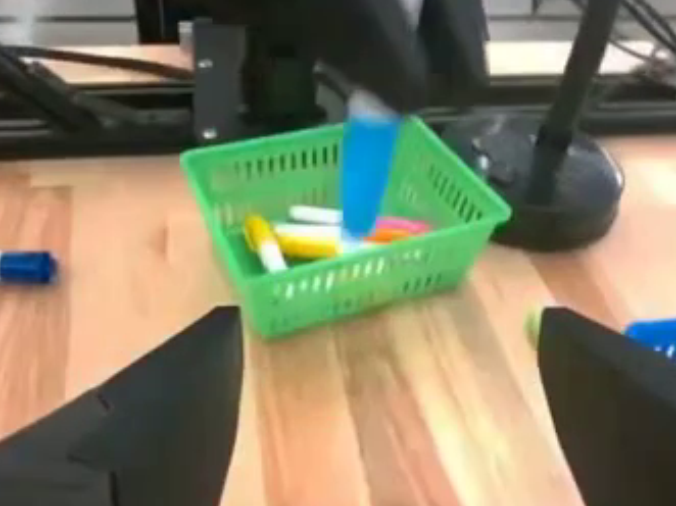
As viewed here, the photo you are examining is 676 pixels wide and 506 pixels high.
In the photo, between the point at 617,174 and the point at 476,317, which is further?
the point at 617,174

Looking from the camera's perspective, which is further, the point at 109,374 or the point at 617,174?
the point at 617,174

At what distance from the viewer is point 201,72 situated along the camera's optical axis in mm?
494

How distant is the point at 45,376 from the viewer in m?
0.316

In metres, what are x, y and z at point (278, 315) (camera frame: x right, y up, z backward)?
(-0.030, -0.030, -0.330)

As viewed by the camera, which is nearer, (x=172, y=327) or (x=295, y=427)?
(x=295, y=427)

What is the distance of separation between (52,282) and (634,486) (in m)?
0.340

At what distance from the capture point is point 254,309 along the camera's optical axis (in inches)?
12.58

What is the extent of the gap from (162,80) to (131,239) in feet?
0.599

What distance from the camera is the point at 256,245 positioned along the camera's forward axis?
0.368 meters

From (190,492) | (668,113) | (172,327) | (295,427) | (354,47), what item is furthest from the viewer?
(668,113)

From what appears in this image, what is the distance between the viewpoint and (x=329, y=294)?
0.335 meters

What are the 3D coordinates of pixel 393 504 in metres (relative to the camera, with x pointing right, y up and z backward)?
(0.023, -0.106, -0.284)

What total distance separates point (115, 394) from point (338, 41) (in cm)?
8.6

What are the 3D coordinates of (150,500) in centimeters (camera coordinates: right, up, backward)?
(-1.9, -2.5, -6.8)

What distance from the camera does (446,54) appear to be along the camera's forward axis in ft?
0.434

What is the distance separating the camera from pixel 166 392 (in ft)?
0.245

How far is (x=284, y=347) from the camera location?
0.342 m

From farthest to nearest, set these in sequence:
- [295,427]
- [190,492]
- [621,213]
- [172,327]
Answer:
[621,213]
[172,327]
[295,427]
[190,492]

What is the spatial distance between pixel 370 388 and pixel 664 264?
0.215 meters

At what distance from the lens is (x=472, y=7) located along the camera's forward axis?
0.442ft

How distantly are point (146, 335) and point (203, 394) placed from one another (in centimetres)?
27.1

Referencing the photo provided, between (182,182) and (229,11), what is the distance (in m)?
0.293
